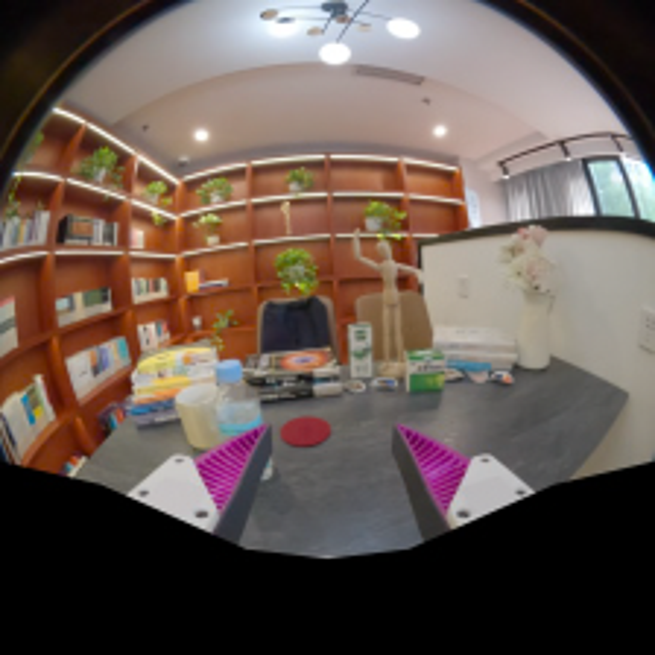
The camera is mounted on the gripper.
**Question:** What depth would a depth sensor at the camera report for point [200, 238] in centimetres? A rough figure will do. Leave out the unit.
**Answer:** 235

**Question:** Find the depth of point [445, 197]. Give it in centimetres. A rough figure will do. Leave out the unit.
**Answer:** 240

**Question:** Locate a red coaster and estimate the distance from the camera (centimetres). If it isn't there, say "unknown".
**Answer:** [305, 434], 41 cm

